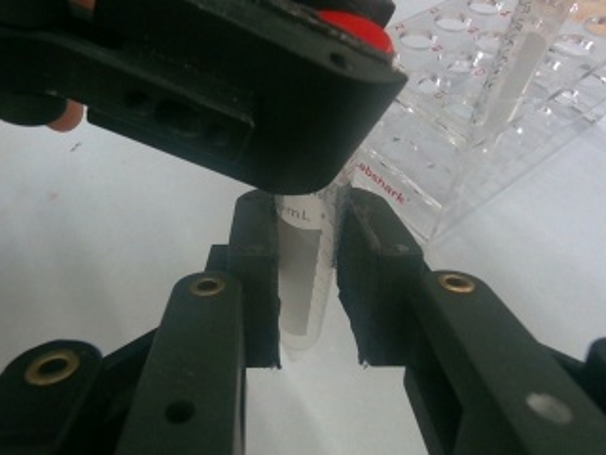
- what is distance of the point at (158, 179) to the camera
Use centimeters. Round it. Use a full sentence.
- Measured from the camera, the point at (158, 179) is 24 centimeters away.
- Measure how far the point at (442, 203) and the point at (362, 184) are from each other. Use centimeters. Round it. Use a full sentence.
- The distance from the point at (442, 203) to the point at (362, 184) is 5 centimeters.
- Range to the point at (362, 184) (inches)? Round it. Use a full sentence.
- The point at (362, 184) is at a depth of 9 inches.
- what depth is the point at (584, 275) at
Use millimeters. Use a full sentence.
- The distance between the lens and the point at (584, 275) is 203 millimeters.
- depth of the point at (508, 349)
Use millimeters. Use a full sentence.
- Along the camera's viewing axis, the point at (508, 349) is 59 millimeters out.
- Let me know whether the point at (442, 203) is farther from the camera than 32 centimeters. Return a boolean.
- false
